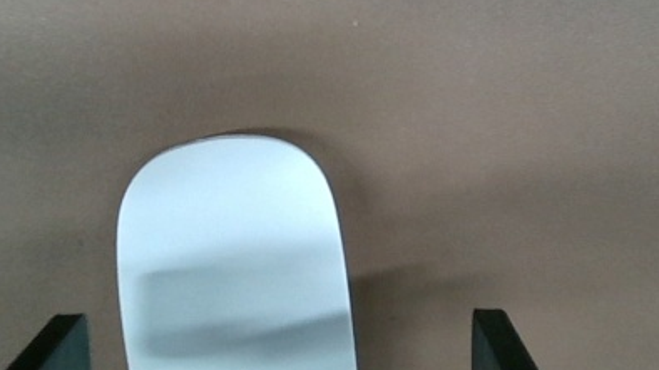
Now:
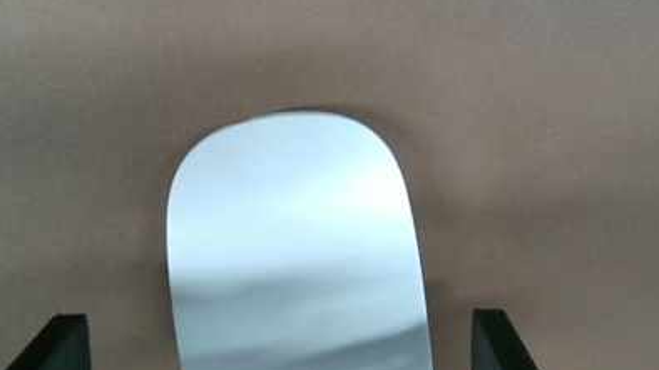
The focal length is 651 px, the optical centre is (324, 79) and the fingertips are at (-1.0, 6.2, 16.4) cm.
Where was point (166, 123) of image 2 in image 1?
[122, 141]
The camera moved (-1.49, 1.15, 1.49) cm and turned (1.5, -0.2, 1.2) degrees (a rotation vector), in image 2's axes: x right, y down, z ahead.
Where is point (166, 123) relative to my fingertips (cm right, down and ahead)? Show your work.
Match in image 1: (122, 141)
Lens distortion: small
Without the rotation = (122, 141) rotated by (-1.5, 0.2, -1.2) degrees = (125, 162)
Shift in x = 125 - 166 = -41 px
Pixels from centre = 125 - 324 = -199 px
Depth = (focal length · move right - pixels from centre · move ahead) / shift = (651 · (-1.49) - (-199) · 1.49) / (-41) = (-969.99 - (-296.51)) / (-41) = -673.48 / (-41) = 16.4 cm
Right of the camera = (x - centre x) · depth / focal length = (166 - 324) · 16.4 / 651 = -4.0 cm
Down from the camera = (y - centre y) · depth / focal length = (123 - 79) · 16.4 / 651 = 1.1 cm
From the fingertips = (right, down, depth) - fingertips = (-4.0, 1.1, 16.4) - (-1.0, 6.2, 16.4) = (-3.0, -5.1, 0.0) cm
If I closed now, would that point be between the fingertips? no
